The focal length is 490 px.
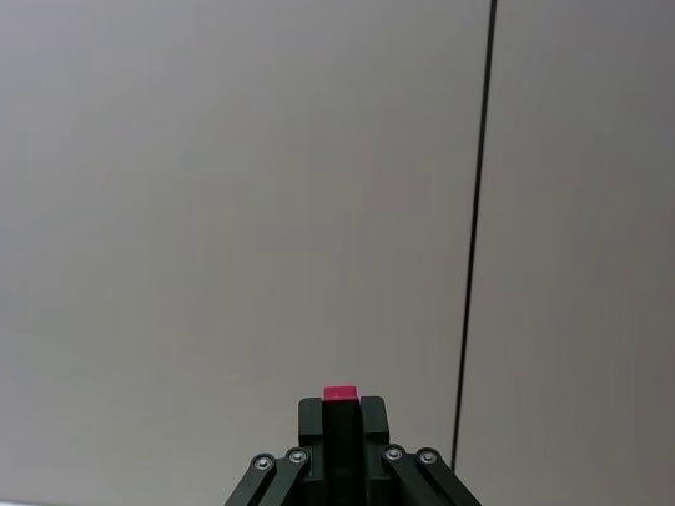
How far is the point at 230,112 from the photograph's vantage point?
0.362 metres

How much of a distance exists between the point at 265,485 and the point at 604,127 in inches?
12.66

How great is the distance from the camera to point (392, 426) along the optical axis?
41.5cm

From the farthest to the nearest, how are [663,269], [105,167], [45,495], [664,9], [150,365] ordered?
[45,495] > [150,365] > [105,167] > [663,269] > [664,9]

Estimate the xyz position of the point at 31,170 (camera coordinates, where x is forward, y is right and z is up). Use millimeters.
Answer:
(390, -246, 67)

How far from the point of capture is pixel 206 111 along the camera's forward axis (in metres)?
0.363

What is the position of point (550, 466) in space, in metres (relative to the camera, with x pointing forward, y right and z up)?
(0.407, 0.179, -0.179)

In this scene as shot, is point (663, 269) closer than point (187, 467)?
Yes

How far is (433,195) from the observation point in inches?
14.21

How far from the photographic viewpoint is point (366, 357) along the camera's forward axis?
401 millimetres

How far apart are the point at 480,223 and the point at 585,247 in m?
0.077

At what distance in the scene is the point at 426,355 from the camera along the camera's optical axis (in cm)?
39.5

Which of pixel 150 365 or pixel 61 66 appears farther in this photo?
pixel 150 365

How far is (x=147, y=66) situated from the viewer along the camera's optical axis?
0.360 metres

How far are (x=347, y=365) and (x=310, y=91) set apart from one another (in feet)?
0.712

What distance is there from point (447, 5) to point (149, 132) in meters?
0.231

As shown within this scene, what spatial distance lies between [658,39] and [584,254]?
14.6 centimetres

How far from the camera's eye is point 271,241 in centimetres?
38.4

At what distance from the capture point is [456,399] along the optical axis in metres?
0.402

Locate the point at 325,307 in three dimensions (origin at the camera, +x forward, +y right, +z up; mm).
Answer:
(394, -10, -44)

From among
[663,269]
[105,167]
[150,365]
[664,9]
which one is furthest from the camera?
[150,365]

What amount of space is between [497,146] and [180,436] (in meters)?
0.366
